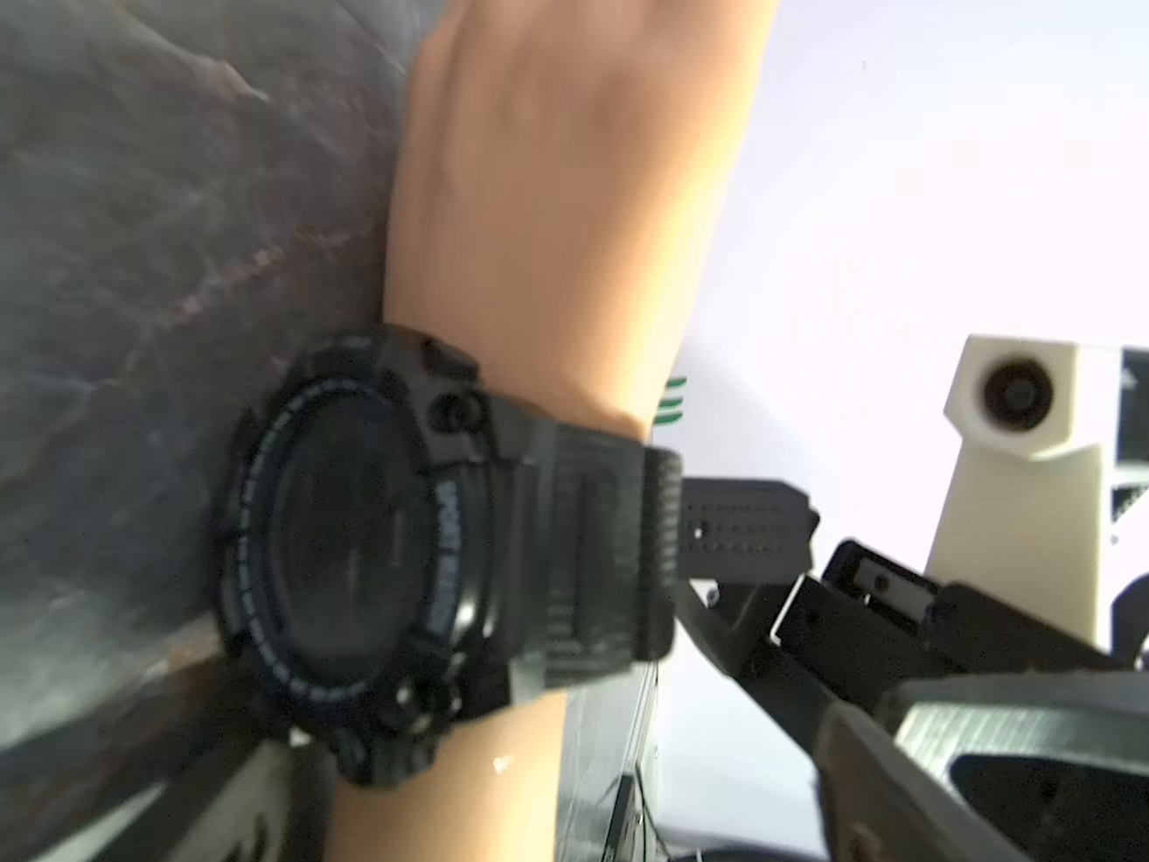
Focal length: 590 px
A gripper closing on the chunky black wristwatch needs an opening of about 64 mm.
Relative to the camera, the chunky black wristwatch sits at a depth of 68 mm.
